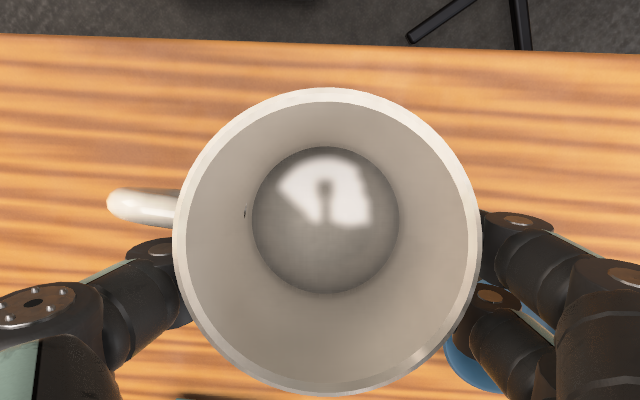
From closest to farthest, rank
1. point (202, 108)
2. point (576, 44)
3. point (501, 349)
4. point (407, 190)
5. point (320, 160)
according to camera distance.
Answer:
point (501, 349) < point (407, 190) < point (320, 160) < point (202, 108) < point (576, 44)

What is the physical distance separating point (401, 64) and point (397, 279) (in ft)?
0.592

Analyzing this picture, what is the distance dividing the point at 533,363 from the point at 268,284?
0.355ft

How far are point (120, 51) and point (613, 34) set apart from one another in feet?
3.965

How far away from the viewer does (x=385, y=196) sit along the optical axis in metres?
0.185

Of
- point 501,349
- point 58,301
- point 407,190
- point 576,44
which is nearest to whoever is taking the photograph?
point 58,301

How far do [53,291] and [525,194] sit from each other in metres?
0.317

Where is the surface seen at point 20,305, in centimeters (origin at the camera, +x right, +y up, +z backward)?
(-7.0, -2.5, -8.3)

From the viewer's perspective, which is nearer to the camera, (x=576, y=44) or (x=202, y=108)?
(x=202, y=108)

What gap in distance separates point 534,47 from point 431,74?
0.912 metres

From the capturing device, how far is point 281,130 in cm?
12.7

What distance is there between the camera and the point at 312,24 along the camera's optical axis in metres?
0.957

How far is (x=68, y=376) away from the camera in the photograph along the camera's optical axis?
0.066 meters

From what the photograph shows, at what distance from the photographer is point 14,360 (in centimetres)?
6.7

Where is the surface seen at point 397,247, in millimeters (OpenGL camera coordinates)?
(40, -24, -180)

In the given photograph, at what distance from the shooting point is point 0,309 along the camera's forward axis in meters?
0.081

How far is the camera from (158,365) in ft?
1.160

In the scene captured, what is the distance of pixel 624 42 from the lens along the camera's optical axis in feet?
3.127

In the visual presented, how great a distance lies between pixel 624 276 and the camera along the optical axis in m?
0.081

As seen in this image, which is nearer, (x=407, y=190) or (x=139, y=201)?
(x=139, y=201)

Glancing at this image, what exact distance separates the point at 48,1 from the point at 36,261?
0.989 metres

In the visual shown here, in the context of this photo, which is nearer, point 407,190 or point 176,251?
point 176,251

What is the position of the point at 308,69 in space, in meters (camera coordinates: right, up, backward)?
(-0.009, 0.100, -0.271)
